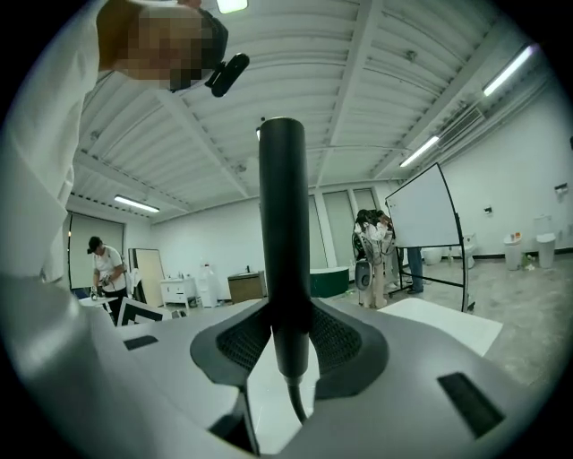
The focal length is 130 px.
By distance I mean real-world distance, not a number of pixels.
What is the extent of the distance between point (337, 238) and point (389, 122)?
377.7 cm

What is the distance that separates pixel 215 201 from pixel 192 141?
2731 millimetres

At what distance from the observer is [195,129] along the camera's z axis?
1.792m

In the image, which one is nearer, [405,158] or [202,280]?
[405,158]

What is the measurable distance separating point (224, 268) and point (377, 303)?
15.293 ft

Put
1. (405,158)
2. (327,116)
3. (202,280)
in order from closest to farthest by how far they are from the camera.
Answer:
1. (327,116)
2. (405,158)
3. (202,280)

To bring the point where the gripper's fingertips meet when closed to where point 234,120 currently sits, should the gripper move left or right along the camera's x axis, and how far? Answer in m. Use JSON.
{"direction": "left", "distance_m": 0.973}

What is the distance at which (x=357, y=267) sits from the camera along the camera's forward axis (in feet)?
8.043

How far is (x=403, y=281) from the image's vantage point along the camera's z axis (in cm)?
283.5

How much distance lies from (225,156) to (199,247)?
11.571 ft

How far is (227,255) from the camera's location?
4.553 m

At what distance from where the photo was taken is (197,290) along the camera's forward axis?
4404mm

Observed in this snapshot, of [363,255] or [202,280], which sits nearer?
[363,255]

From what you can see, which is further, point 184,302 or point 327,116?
point 184,302

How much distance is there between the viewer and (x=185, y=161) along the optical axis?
266.2 centimetres

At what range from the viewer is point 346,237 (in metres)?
4.640

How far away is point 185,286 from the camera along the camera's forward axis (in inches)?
158.19

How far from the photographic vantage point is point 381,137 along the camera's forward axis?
2.677 metres

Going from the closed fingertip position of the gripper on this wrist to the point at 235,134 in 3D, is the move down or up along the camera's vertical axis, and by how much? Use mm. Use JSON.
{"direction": "up", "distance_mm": 1984}

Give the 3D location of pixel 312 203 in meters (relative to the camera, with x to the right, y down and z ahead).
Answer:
(0.926, -0.959, 4.815)

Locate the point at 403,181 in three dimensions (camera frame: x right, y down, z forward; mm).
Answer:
(5118, -2116, 4708)

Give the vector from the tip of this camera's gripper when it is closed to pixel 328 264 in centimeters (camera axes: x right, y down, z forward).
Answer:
(141.5, 114.5, 438.9)

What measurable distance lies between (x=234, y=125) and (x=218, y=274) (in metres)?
4.569

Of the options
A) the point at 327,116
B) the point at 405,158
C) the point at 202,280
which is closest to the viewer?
the point at 327,116

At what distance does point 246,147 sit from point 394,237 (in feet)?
12.900

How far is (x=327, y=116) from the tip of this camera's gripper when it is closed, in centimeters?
317.2

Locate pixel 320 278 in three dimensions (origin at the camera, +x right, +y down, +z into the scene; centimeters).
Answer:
(90.6, 136.0, 358.0)
